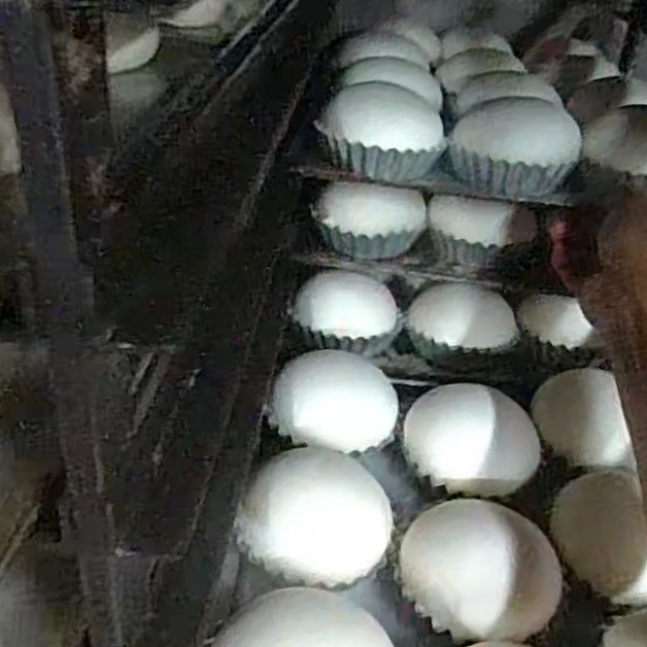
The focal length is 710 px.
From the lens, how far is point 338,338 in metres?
0.582

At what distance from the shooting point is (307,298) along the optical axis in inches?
23.27

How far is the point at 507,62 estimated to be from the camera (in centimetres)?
68.7

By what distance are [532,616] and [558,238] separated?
10.12 inches

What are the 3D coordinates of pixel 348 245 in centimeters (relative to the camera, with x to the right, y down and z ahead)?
(2.1, -6.3, 57.6)

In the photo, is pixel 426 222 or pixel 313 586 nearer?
pixel 313 586

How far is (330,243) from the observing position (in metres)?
0.582

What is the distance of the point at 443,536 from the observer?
1.349 feet

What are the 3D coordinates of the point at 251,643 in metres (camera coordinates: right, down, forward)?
(-0.035, 0.158, 0.357)

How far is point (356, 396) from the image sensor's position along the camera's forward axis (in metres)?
0.509

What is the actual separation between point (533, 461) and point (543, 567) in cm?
9.3

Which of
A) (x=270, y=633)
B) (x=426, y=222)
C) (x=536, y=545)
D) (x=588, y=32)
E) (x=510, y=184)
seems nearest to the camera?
(x=270, y=633)

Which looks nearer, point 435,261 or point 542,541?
point 542,541

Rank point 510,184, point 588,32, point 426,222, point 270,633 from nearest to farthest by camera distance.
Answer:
point 270,633 → point 510,184 → point 426,222 → point 588,32

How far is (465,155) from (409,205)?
74mm

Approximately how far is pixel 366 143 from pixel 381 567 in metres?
0.281

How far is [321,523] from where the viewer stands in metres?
0.412

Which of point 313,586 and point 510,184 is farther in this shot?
point 510,184

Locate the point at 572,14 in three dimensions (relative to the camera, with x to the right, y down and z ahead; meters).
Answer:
(0.292, -0.362, 0.823)

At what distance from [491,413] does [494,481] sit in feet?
0.149

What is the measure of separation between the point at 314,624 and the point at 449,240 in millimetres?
331

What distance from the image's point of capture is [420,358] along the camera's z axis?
60.0cm

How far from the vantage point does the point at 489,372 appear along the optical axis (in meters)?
0.572
